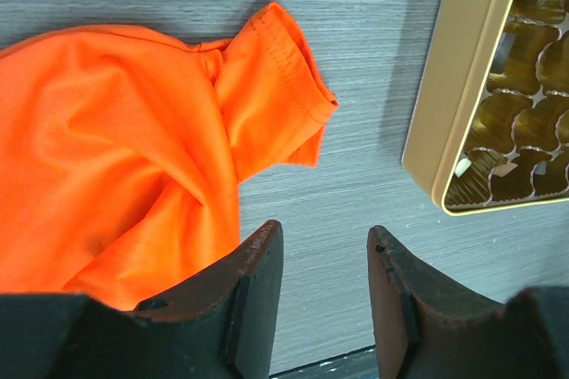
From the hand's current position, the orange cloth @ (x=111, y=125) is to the left.
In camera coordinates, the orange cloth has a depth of 20.0 cm.
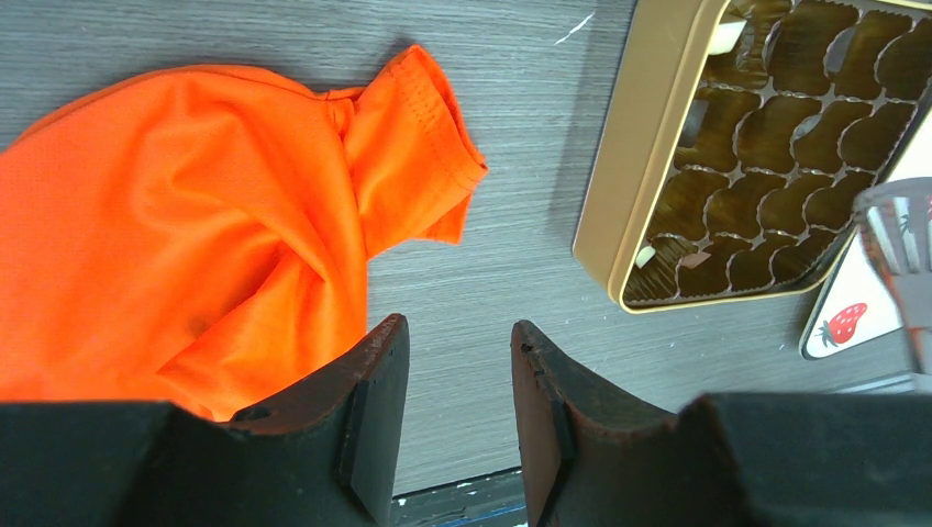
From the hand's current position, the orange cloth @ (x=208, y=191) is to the left.
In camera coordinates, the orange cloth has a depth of 20.6 cm.
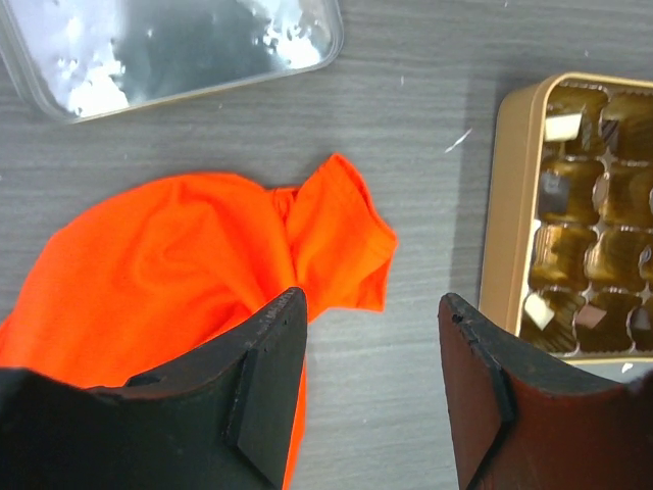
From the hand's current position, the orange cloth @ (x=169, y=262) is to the left.
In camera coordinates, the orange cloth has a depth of 26.8 cm.
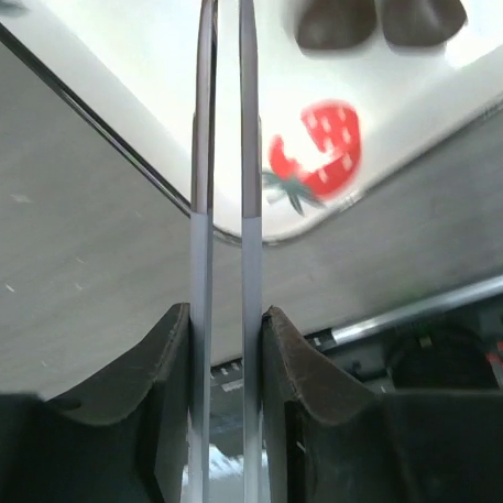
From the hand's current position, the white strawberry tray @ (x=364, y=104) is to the right.
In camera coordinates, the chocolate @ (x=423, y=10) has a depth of 19.1 cm.
